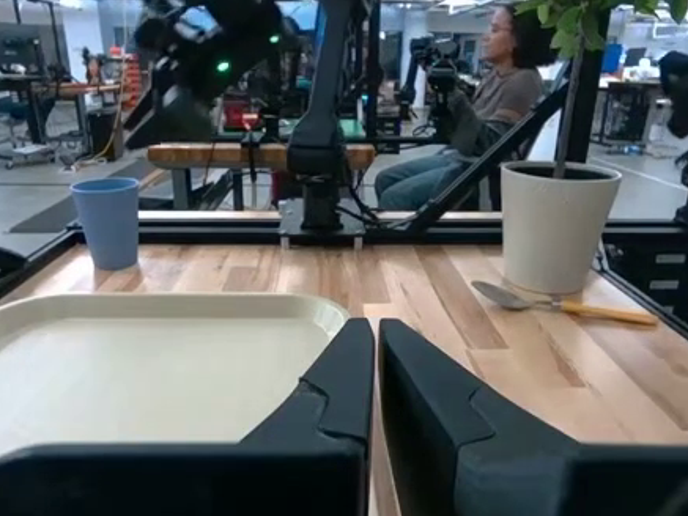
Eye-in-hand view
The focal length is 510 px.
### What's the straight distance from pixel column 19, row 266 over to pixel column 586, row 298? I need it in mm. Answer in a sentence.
The Euclidean distance from pixel column 19, row 266 to pixel column 586, row 298 measures 680 millimetres.

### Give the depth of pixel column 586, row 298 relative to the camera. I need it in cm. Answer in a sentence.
The range from the camera to pixel column 586, row 298 is 59.9 centimetres.

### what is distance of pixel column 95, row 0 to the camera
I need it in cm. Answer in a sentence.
From the lens, pixel column 95, row 0 is about 490.4 centimetres away.

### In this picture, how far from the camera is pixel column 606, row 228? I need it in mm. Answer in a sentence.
The depth of pixel column 606, row 228 is 786 millimetres.

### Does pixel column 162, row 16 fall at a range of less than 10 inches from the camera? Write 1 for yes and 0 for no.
0

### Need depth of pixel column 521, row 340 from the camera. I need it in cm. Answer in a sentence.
Pixel column 521, row 340 is at a depth of 50.4 centimetres.

